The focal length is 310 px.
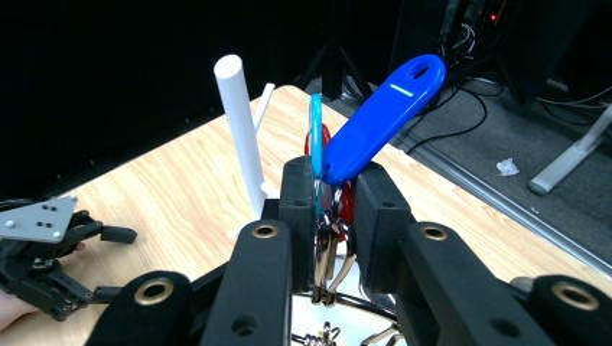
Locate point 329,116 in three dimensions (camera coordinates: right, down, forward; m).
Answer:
(0.046, -0.106, 0.588)

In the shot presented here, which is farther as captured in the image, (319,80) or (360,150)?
(319,80)

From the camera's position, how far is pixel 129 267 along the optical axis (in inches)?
15.75

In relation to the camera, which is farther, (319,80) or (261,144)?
(319,80)

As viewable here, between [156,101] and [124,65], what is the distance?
178 millimetres

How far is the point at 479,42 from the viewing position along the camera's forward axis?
1.713 meters

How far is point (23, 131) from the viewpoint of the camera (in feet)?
3.300

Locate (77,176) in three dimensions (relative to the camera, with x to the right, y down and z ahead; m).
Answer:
(-0.886, 0.015, 1.209)

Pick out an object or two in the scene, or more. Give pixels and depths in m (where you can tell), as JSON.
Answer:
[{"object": "blue tag", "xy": [383, 120], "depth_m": 0.090}, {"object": "teal tag", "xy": [315, 133]}]

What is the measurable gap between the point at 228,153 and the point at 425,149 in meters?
1.117

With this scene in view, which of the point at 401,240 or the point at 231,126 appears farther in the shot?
the point at 231,126

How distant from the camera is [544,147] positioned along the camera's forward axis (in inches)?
54.82

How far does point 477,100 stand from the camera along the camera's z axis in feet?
5.416

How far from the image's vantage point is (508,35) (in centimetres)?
158.7

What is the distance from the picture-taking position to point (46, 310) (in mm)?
300

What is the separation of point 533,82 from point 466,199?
3.950 feet

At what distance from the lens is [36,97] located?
3.202ft

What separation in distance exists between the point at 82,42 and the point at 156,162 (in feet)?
2.428
